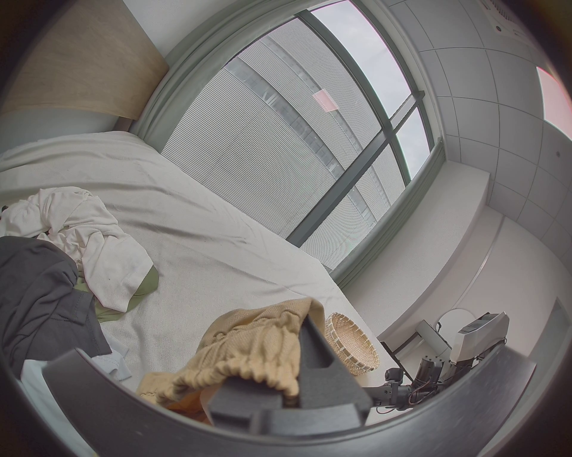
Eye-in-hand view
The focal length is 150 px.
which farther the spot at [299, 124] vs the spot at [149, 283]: The spot at [299, 124]
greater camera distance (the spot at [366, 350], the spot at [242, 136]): The spot at [242, 136]
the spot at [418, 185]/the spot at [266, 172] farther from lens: The spot at [418, 185]
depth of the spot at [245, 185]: 117.4 centimeters
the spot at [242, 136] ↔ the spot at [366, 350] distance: 143.5 centimeters
